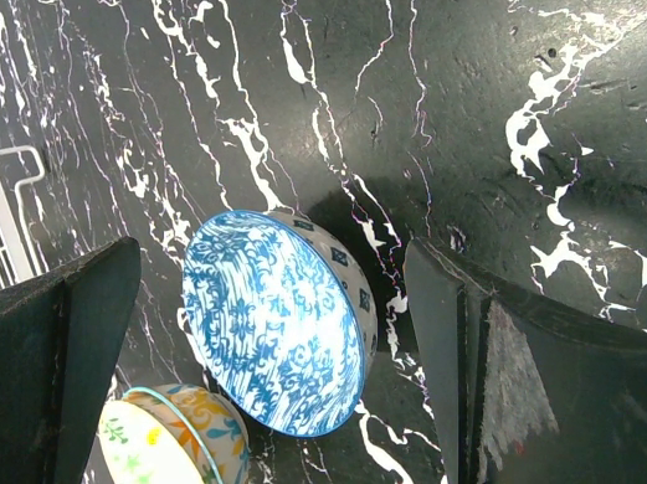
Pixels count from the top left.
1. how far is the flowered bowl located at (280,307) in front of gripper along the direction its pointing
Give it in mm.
50mm
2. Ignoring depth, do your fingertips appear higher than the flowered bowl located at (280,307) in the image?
yes
